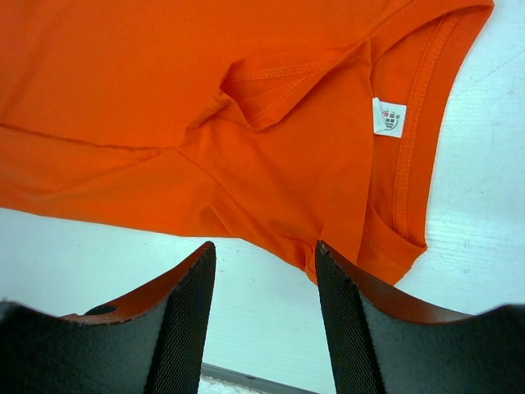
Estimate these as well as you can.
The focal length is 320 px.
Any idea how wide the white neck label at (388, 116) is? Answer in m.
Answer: 0.024 metres
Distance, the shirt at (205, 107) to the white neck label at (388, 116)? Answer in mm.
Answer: 157 millimetres
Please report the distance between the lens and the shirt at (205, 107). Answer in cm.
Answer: 29.1 centimetres
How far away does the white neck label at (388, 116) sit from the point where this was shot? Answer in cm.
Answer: 25.3 centimetres
